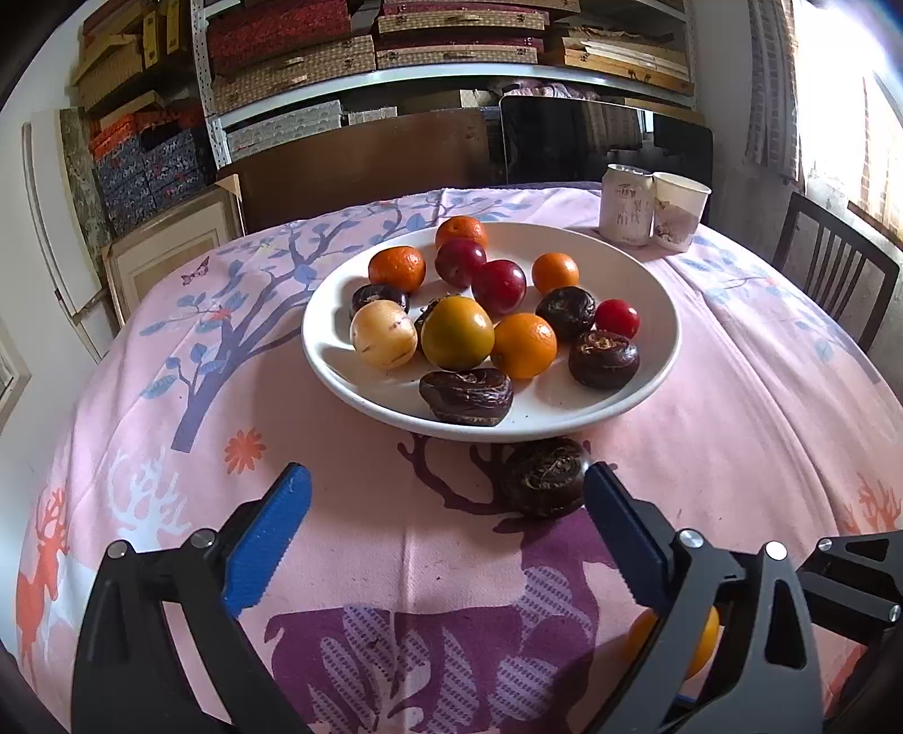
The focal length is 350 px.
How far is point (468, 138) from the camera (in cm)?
92.9
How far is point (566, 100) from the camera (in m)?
0.803
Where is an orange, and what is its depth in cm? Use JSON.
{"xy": [525, 350], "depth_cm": 17.7}
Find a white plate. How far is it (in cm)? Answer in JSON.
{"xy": [550, 403], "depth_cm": 17.9}
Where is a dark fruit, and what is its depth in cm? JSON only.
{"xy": [478, 396], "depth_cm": 15.1}
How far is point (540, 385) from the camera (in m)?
0.190
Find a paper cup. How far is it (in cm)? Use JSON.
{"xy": [682, 197], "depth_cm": 28.0}
